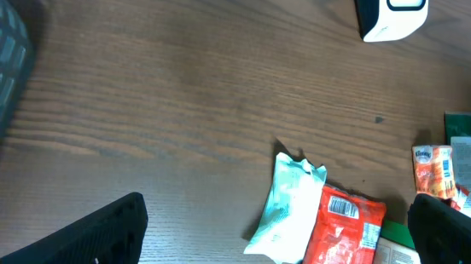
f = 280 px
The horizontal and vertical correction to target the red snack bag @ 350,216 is 3.9 inches to the right and 8.4 inches down.
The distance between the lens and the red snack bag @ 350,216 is 14.3 inches.
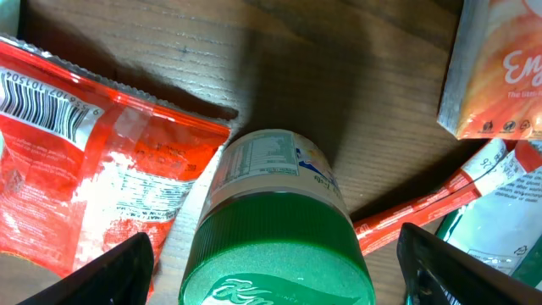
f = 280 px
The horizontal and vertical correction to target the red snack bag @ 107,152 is 2.9 inches to the left and 0.8 inches up.
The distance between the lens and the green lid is 3.1 inches.
